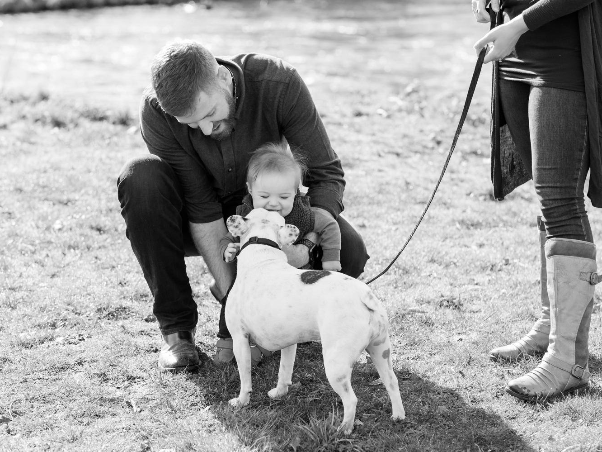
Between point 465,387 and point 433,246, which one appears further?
point 433,246

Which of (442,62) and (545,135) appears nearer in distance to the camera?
(545,135)

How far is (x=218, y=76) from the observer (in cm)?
350

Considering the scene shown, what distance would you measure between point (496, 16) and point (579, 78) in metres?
0.60

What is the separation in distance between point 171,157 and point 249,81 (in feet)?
1.90

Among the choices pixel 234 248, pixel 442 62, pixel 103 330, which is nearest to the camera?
pixel 234 248

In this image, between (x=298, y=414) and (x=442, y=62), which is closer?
(x=298, y=414)

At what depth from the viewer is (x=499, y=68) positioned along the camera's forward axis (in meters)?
3.58

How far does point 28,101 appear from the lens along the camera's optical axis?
10206 mm

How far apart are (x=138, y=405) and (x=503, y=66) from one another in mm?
2432

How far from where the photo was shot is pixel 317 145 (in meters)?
3.89

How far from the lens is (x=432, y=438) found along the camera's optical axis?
3096 millimetres

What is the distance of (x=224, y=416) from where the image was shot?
3277 mm

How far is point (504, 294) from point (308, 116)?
1872 mm

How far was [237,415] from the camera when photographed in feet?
10.7

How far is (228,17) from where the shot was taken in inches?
1076

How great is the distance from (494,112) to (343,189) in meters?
0.89

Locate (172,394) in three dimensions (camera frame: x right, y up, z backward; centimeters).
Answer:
(-63, -83, -352)

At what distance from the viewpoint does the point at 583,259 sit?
3305 millimetres

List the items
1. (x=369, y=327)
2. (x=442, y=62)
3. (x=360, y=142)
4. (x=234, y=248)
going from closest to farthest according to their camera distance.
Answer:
(x=369, y=327), (x=234, y=248), (x=360, y=142), (x=442, y=62)

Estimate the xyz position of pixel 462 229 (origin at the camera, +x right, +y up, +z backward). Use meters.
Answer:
(1.37, -0.03, -6.11)

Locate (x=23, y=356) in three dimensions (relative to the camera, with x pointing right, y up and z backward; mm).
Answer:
(-1482, -696, -3790)

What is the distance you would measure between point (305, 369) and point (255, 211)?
0.91 meters
